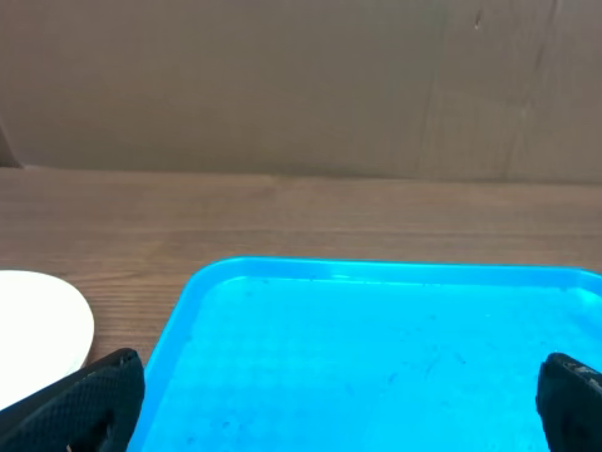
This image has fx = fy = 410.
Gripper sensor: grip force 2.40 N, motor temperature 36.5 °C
1. Are the camera and the cardboard wall located at 340,75 separated by more than 1300 mm?
no
2. what is distance of the spot at pixel 449,303 to the camera
Answer in a sentence.
The z-distance from the camera to the spot at pixel 449,303 is 358 mm.
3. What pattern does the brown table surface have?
A wood grain pattern
4. How far is the spot at pixel 497,59 from where the picture was taken? Answer in a sentence.
Measured from the camera, the spot at pixel 497,59 is 520 mm away.
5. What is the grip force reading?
2.40 N
6. Does the spot at pixel 202,418 lie farther from the camera than the spot at pixel 381,124?
no
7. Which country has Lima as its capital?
Peru
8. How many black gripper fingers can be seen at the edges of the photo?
There are two black gripper fingers.
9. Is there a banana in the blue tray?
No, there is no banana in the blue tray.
